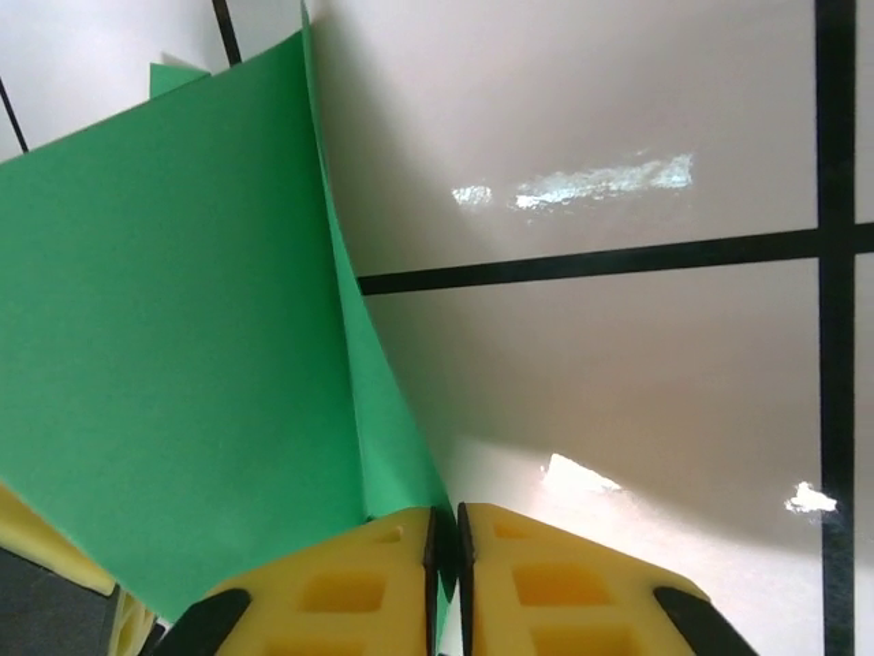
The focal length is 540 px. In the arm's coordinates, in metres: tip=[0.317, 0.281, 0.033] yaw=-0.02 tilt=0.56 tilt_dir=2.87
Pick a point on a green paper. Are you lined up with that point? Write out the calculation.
Green paper: pixel (165, 313)
Spot straight below the gripper: (502, 471)
Error right in the image ≈ -0.038 m
Error up in the image ≈ 0.039 m
Image right, in the arm's axes = (cos(yaw), sin(yaw)) = (cos(-0.02), sin(-0.02)) = (1.000, -0.020)
Image up, in the arm's axes = (-sin(yaw), cos(yaw)) = (0.020, 1.000)
Move = error right · image right + error up · image up = -0.038 · (1.000, -0.020) + 0.039 · (0.020, 1.000) = (-0.037, 0.040) m
Target = tip + move = (0.317, 0.281) + (-0.037, 0.040) = (0.280, 0.321) m
Distance to move = √((-0.037)² + 0.040²) = 0.054 m
Lined up (within 0.02 m)? 0.054 ≥ 0.02, so no
